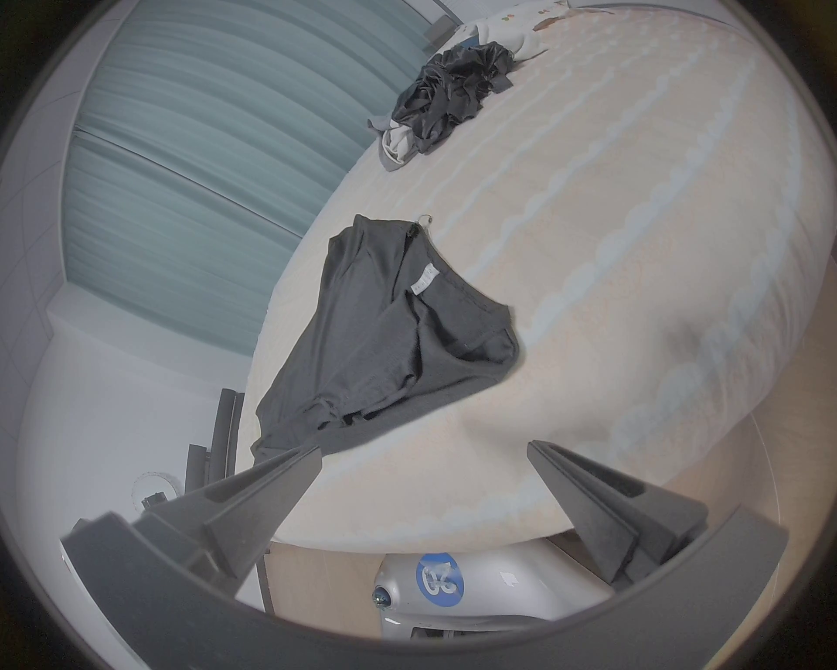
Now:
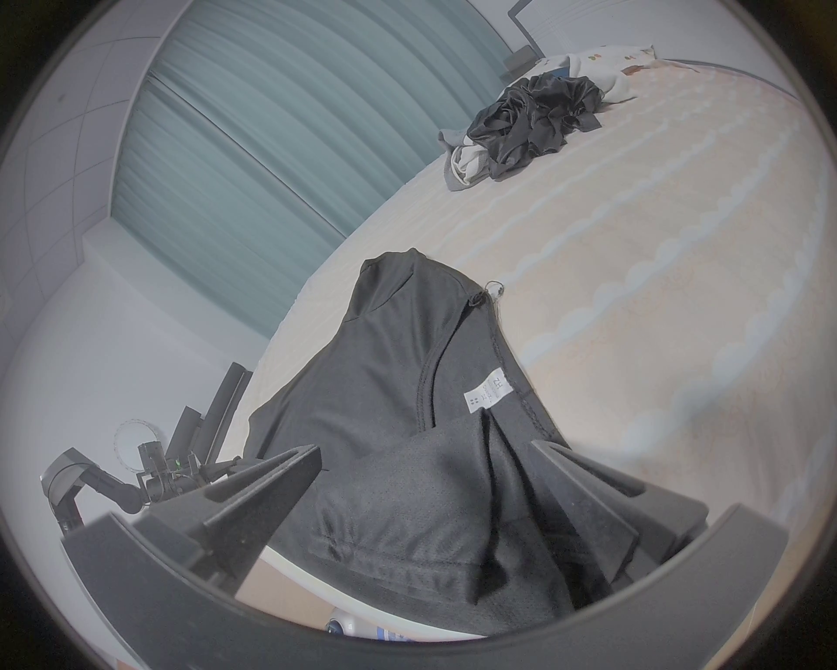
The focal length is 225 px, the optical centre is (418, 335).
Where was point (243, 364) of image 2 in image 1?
[233, 388]
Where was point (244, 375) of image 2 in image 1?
[237, 397]
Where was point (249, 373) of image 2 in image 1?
[241, 394]
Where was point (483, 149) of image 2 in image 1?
[408, 129]
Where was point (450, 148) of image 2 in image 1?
[380, 133]
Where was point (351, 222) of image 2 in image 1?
[304, 222]
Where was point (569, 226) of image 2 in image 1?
[481, 181]
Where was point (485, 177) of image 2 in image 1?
[416, 153]
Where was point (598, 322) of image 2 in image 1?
[505, 247]
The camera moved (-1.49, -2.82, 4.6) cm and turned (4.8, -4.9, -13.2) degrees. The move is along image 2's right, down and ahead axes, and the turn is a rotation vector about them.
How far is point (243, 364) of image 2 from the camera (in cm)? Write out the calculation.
Same point in image 1: (233, 388)
Lens distortion: too large to triangulate
Estimated depth ≈ 196.6 cm
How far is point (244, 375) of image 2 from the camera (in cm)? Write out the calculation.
Same point in image 1: (237, 397)
Lens distortion: too large to triangulate
Estimated depth ≈ 188.0 cm
